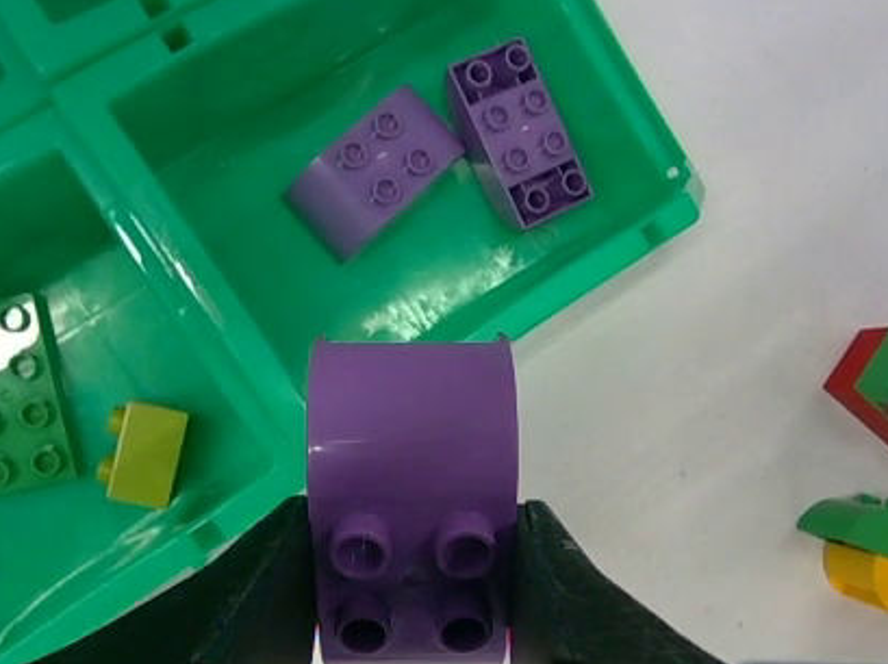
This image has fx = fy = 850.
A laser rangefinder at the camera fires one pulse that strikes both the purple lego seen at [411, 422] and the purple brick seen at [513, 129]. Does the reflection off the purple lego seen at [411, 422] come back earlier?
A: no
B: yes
B
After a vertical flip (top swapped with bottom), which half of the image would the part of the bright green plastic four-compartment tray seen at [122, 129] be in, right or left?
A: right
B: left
B
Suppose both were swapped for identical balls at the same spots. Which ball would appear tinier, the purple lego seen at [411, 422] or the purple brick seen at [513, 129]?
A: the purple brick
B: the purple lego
A
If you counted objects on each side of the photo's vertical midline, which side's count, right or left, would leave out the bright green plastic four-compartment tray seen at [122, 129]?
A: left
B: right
B
